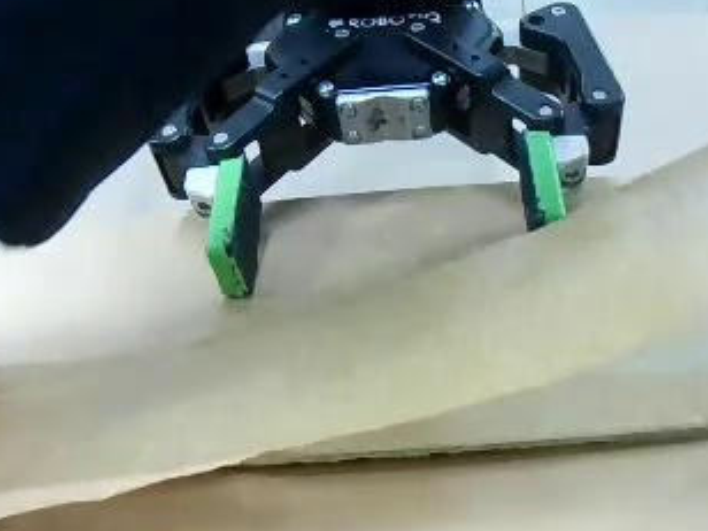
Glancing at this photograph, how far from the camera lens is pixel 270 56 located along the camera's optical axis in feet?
0.895

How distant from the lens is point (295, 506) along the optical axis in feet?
0.595

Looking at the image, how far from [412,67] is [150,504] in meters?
0.160

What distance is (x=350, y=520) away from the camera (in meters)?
0.176

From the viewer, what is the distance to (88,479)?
191 millimetres

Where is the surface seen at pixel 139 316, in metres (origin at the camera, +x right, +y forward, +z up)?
(-0.066, 0.249, -0.015)

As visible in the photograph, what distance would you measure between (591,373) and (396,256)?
79mm

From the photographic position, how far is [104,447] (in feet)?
0.651

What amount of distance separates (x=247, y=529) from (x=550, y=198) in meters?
0.121

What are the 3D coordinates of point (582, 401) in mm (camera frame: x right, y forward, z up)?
(54, 191, -32)

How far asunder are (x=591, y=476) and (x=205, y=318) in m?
0.122

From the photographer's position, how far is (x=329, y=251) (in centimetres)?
26.2

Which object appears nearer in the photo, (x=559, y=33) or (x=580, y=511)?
(x=580, y=511)

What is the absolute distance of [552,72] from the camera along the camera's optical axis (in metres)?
0.268

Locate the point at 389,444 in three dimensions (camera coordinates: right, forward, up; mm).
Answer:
(8, 188, -41)

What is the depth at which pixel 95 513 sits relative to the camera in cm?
18.9

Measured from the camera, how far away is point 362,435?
189 mm

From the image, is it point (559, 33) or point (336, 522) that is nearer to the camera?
point (336, 522)

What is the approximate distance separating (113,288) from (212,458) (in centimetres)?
9.6

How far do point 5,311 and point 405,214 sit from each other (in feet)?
0.453
